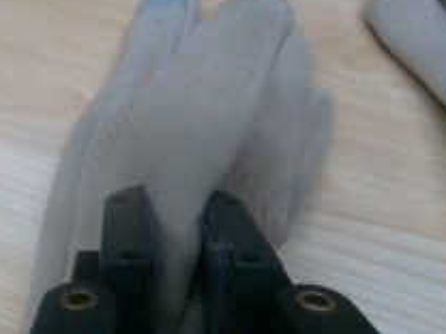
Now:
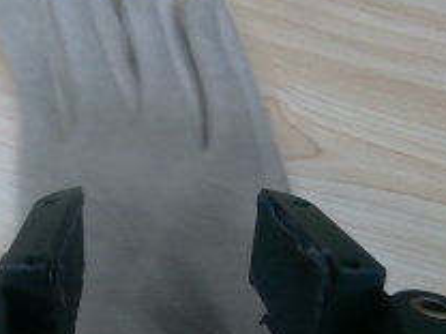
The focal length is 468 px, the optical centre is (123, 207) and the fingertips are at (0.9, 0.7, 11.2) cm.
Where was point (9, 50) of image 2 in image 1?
[412, 45]
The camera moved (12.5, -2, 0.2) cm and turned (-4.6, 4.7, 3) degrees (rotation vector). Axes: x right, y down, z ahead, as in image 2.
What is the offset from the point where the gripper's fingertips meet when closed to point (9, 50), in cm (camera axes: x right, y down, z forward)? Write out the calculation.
Same point in image 1: (412, 45)
Lens distortion: small
With the camera's turn undone = (412, 45) rotated by (4.6, -4.7, -3) degrees = (360, -4)
Disparity in x = 360 − 9 = 351 px
Pixels from centre = 360 − 123 = 237 px
Depth = (focal length × move right − pixels from centre × move ahead) / disparity = (468 × 12.5 − 237 × 0.2) / 351 = (5850 − 47.4) / 351 = 5802.6 / 351 = 16.5 cm
Right of the camera = (x − centre x) × depth / focal length = (9 − 123) × 16.5 / 468 = -4.0 cm
Down from the camera = (y − centre y) × depth / focal length = (50 − 207) × 16.5 / 468 = -5.5 cm
From the fingertips = (right, down, depth) − fingertips = (-4.0, -5.5, 16.5) − (0.9, 0.7, 11.2) = (-4.9, -6.2, 5.3) cm
If I closed now, would that point be between the fingertips? no
